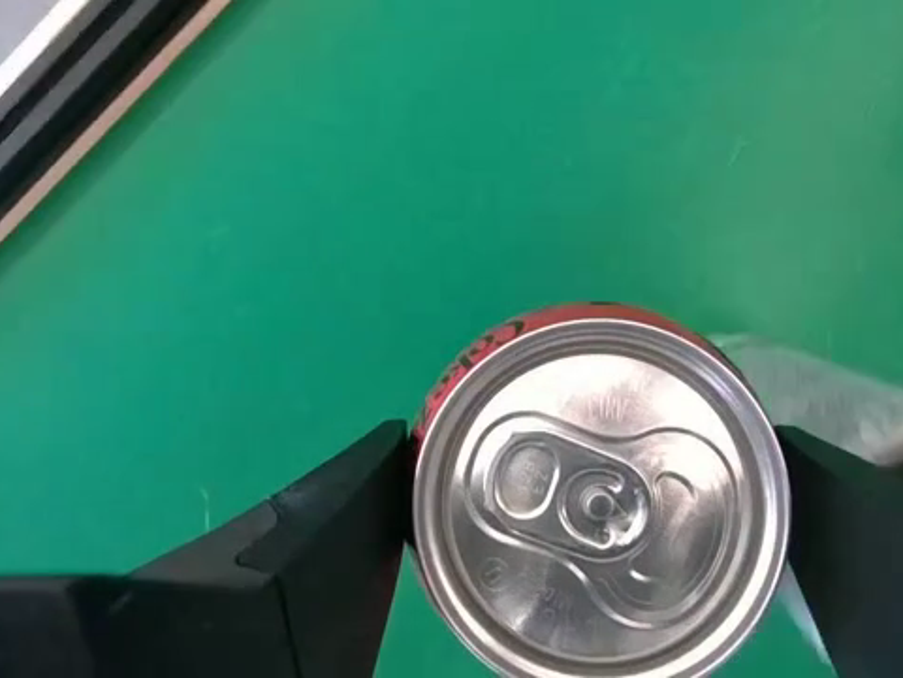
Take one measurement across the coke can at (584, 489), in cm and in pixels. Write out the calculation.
True size ~ 5.4 cm
Edge pixels: (414, 489), (787, 489)
Size in pixels = 787 - 414 = 373 px
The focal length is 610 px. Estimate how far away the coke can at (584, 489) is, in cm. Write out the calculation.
Distance = focal length * true size / size in pixels = 610 * 5.4 / 373 = 8.8 cm
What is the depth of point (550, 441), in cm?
8.8
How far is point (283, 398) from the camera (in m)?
0.276
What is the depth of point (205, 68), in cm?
25.4
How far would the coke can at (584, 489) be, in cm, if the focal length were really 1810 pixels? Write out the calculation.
Distance = focal length * true size / size in pixels = 1810 * 5.4 / 373 = 26.2 cm
